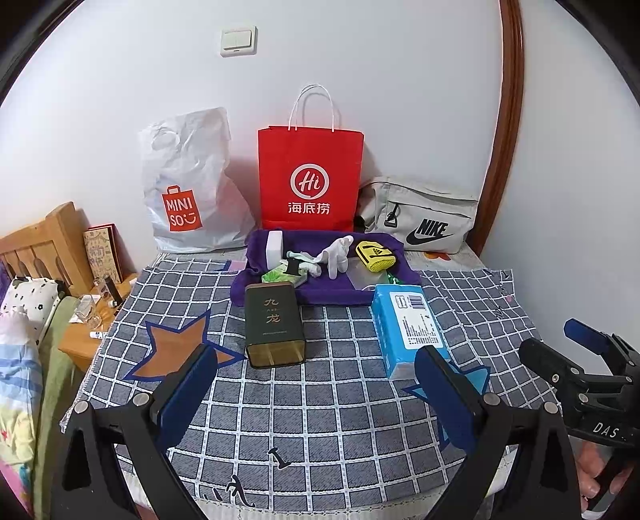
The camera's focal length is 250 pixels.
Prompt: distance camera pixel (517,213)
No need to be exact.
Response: About 564 millimeters from the camera.

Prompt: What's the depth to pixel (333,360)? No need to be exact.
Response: About 359 millimeters from the camera.

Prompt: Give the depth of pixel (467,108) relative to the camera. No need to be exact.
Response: It's roughly 500 millimeters from the lens.

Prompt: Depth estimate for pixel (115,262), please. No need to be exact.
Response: It's roughly 651 millimeters from the lens.

